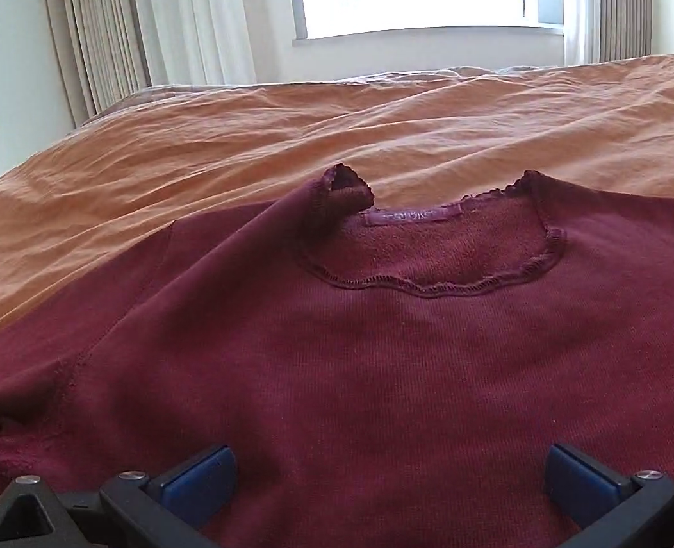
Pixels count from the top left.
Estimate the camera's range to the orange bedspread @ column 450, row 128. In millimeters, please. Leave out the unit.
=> 415
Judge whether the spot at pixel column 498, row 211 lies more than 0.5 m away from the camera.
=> no
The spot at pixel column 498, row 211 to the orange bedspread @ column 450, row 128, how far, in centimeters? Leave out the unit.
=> 17
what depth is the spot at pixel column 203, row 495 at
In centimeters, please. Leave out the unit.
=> 11
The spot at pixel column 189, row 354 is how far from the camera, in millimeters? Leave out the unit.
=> 182
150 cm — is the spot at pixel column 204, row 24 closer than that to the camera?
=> no
